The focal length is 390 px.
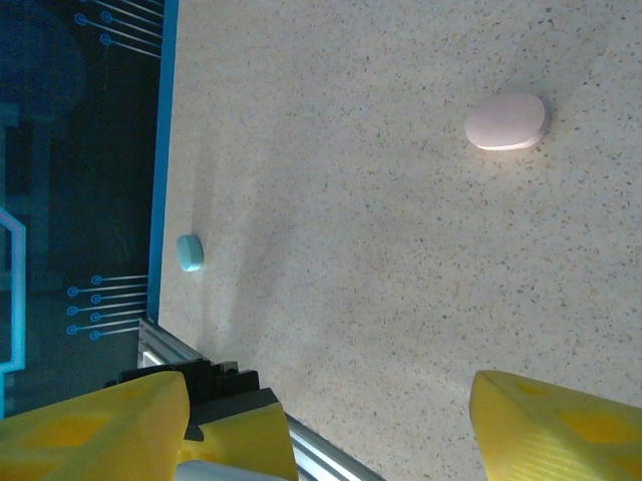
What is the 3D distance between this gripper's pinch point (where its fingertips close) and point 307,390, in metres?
0.41

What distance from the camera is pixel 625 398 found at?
27.0cm

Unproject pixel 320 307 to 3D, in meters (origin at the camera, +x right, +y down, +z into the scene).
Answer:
(-0.002, 0.074, 0.464)

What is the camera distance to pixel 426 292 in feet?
1.22

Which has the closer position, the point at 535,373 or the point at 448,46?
the point at 535,373

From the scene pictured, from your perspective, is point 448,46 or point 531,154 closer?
point 531,154

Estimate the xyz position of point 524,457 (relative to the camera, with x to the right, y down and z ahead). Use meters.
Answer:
(0.036, 0.038, 0.070)

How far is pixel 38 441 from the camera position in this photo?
6.5cm

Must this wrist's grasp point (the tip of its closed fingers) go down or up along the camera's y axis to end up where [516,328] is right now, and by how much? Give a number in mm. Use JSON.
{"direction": "down", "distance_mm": 34}

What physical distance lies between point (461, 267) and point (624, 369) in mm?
134

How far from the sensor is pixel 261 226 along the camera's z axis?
536 millimetres

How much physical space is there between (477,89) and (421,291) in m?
0.19

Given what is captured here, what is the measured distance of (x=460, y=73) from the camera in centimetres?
34.5

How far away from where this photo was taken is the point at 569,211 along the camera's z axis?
29.1 cm

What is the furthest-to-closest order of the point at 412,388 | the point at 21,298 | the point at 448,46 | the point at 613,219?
the point at 21,298
the point at 412,388
the point at 448,46
the point at 613,219

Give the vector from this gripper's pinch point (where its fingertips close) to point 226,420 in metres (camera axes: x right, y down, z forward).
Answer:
(-0.038, 0.032, 0.054)

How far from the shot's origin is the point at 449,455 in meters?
0.36

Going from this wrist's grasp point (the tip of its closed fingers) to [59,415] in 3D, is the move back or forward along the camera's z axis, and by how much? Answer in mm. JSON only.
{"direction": "back", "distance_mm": 23}

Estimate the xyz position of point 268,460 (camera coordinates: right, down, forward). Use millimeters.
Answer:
(-20, 78, 141)

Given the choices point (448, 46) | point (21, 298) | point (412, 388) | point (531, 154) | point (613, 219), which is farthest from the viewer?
point (21, 298)

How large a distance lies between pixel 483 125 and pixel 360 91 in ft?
0.51

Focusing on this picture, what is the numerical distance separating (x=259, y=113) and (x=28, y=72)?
0.39 metres

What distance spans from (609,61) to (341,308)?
31.8cm

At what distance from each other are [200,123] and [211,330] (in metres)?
0.33

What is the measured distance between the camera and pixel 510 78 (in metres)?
0.32

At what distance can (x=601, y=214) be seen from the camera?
0.28m

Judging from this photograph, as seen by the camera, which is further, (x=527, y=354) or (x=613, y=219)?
(x=527, y=354)
